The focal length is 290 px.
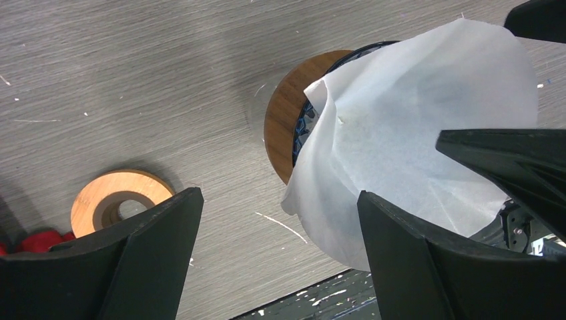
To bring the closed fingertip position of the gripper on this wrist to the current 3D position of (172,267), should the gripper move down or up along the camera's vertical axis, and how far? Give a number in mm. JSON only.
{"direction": "down", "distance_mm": 23}

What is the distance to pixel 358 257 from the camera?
0.134m

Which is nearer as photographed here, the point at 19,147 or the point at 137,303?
the point at 137,303

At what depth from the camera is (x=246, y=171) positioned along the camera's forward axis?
32.5cm

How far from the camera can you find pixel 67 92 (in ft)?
0.878

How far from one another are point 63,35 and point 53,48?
0.050 feet

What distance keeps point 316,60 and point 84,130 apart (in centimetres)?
24.1

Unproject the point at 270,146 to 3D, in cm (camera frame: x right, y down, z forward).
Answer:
(-0.7, -0.9, 17.5)

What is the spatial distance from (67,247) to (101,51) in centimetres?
25.6

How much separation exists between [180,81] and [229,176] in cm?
11.1

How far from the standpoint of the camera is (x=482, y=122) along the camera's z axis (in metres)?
0.126

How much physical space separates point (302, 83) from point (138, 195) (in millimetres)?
205

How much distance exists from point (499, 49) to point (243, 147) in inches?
9.67

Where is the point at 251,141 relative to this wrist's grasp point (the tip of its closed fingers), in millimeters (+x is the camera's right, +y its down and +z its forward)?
(-32, -41, 168)

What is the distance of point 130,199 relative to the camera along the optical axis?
11.92 inches

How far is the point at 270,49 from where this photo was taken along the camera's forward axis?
300 millimetres

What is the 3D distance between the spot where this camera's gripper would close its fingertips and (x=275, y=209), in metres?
0.198

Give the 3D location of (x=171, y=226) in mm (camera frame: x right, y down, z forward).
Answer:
(-42, 25, 109)

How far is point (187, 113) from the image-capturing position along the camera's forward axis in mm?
296

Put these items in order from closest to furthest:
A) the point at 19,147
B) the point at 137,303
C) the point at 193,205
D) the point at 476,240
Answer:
the point at 137,303, the point at 193,205, the point at 19,147, the point at 476,240

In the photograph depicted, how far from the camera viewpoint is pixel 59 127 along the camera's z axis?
273 millimetres

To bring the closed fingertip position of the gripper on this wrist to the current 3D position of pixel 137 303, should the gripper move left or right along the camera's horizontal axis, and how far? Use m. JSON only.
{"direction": "left", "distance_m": 0.041}

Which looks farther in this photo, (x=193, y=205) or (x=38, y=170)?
(x=38, y=170)

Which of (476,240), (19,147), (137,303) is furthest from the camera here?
(476,240)

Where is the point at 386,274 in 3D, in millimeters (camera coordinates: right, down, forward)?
(39, 43, 109)

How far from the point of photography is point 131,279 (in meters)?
0.081

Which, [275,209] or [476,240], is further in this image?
[476,240]
